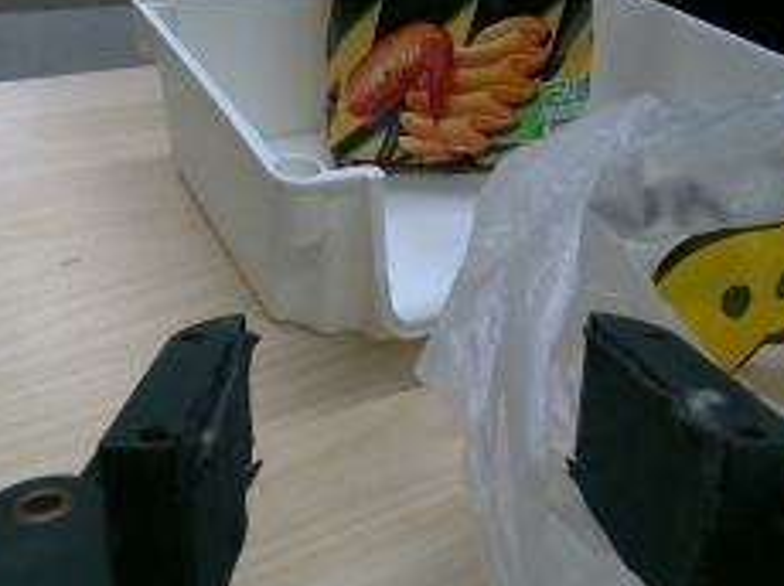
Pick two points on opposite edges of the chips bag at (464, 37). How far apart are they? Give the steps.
Actual size: about 13.0 cm
Edge pixels: (328, 37), (591, 37)
Apparent size = 591 - 328 = 263 px
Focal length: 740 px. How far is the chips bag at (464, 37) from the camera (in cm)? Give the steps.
Depth = focal length * actual size / apparent size = 740 * 13.0 / 263 = 36.6 cm
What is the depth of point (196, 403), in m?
0.079
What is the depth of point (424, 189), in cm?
39.2
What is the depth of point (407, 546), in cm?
22.7
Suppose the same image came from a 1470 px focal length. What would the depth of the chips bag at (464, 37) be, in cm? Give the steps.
Depth = focal length * actual size / apparent size = 1470 * 13.0 / 263 = 72.7 cm
